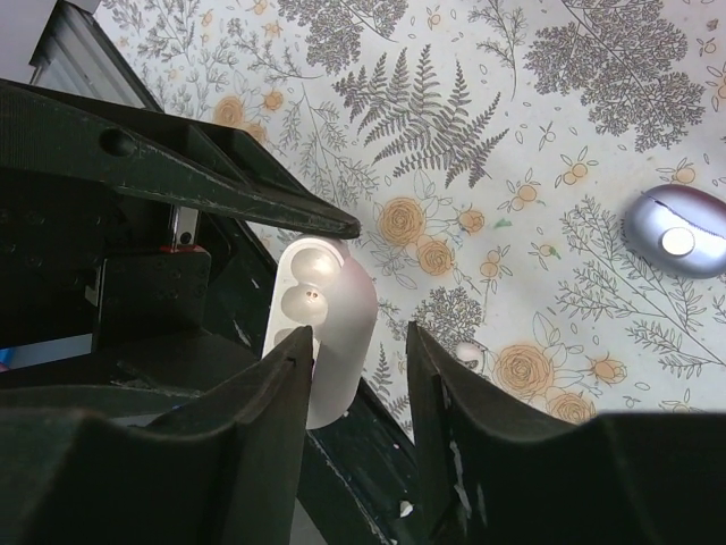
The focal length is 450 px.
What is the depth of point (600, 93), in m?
0.298
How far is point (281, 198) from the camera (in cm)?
15.2
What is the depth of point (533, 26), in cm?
31.5
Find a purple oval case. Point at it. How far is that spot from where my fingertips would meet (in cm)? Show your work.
Where the fingertips would meet: pixel (359, 335), depth ≈ 14.9 cm
Purple oval case: pixel (678, 229), depth ≈ 25.7 cm
Forward = object depth - fingertip depth = 25.7 - 14.9 = 10.8 cm
Right of the fingertips ≈ 18.5 cm
Down from the fingertips ≈ -4.7 cm
Total distance = sqrt(forward^2 + right^2 + down^2) = sqrt(10.8^2 + 18.5^2 + (-4.7)^2) = 21.9 cm
